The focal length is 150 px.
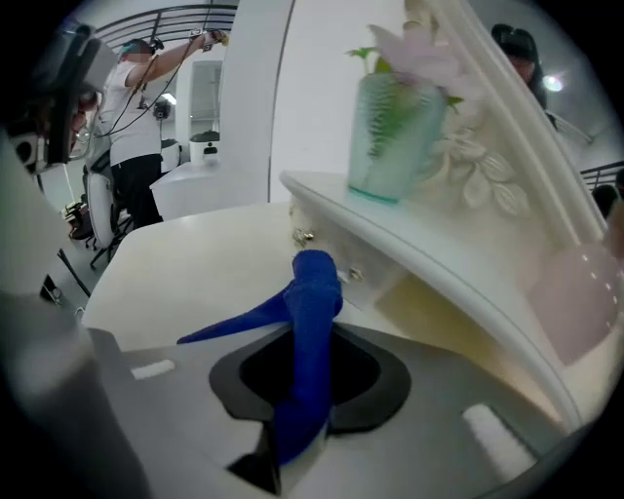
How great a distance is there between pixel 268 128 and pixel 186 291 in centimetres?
78.8

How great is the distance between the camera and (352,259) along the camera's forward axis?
120 mm

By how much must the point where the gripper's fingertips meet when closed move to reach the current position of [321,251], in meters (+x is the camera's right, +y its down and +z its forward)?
(0.013, -0.051, 0.004)

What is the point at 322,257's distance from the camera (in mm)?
108

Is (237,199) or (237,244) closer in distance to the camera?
(237,244)

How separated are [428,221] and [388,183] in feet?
0.173

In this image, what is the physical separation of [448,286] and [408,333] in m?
0.094

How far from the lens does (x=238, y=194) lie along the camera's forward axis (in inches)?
28.00

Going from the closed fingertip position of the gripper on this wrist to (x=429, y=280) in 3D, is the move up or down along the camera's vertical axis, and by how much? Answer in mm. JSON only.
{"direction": "up", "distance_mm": 36}

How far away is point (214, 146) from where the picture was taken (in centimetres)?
136.9

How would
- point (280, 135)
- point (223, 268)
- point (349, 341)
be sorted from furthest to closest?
point (280, 135) → point (223, 268) → point (349, 341)

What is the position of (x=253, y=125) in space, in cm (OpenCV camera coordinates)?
(-28.3, -58.2, 54.3)

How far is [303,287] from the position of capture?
0.312ft

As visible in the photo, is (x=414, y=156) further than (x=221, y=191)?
No

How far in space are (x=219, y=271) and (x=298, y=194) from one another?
12.9 centimetres

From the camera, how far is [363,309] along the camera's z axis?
13.0cm

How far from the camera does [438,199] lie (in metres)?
0.137

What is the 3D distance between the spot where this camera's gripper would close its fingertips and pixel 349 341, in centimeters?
4.4

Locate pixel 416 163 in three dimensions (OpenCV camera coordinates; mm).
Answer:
(80, -67, 91)

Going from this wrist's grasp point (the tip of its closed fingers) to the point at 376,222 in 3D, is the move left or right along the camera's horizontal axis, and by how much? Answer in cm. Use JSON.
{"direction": "right", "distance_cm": 5.2}

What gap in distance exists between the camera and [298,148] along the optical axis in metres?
0.469

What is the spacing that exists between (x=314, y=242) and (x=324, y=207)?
4.2 cm

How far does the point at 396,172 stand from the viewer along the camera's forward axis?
0.097m

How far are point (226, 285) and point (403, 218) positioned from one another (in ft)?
0.605

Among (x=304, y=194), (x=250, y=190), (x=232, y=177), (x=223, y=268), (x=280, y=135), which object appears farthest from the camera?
(x=250, y=190)

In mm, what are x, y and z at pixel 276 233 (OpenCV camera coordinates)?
(-60, -25, 235)

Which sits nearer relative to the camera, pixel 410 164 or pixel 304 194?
pixel 410 164
